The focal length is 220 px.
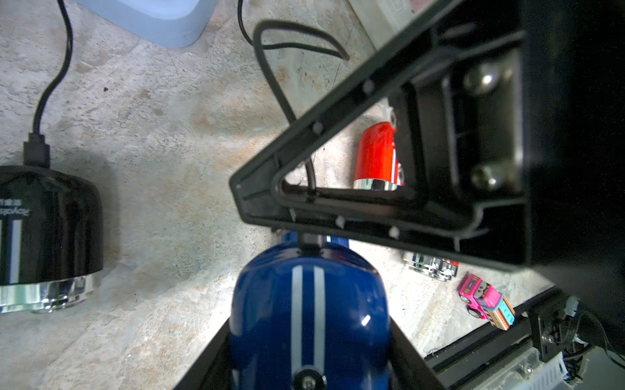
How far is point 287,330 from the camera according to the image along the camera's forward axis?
0.065 m

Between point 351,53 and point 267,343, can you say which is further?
point 351,53

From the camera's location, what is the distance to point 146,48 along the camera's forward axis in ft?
0.498

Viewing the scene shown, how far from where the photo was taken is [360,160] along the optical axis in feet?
0.639

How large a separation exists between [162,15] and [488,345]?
435 mm

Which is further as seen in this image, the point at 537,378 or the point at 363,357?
the point at 537,378

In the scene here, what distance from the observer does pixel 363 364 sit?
0.217 feet

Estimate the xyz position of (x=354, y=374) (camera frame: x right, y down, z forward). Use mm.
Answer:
(14, 49, 66)

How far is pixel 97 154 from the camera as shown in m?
0.139

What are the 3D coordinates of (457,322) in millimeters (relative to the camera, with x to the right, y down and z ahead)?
(174, 135, 254)

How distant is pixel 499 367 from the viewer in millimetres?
273

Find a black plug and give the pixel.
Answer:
(309, 240)

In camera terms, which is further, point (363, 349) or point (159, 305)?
point (159, 305)

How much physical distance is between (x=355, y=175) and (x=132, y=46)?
18.6 cm

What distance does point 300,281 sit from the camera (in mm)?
67

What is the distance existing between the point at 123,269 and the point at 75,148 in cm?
7.7

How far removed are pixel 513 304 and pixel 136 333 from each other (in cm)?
42.1

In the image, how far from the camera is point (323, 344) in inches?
2.56

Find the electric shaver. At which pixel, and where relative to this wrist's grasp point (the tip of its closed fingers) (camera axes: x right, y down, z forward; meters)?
[306, 303], offset (-0.001, -0.021, -0.029)
